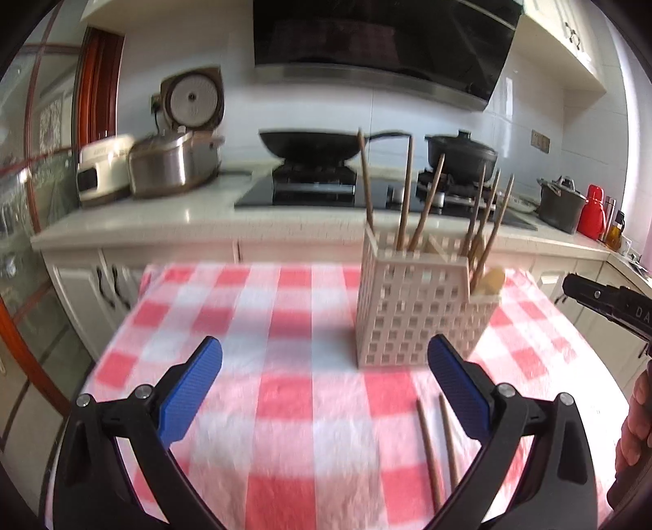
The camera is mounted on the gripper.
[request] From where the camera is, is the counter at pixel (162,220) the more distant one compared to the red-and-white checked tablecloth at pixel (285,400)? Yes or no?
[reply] yes
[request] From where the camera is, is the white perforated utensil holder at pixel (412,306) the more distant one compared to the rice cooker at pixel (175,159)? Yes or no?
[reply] no
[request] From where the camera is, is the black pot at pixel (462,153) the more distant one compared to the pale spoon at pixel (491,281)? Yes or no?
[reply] yes
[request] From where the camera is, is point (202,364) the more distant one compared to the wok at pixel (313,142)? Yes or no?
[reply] no
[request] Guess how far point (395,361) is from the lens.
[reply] 25.6 cm
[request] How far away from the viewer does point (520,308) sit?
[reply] 36.8 cm
